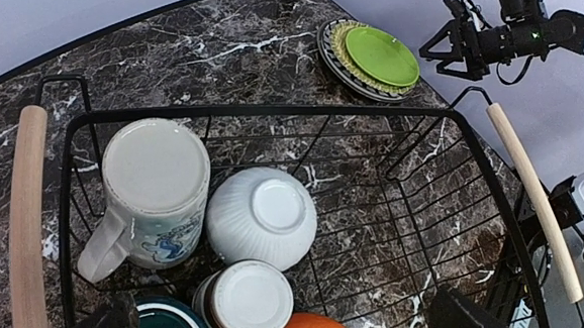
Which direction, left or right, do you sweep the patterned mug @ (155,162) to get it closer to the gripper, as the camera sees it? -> Right
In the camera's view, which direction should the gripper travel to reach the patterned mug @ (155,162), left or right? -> Left
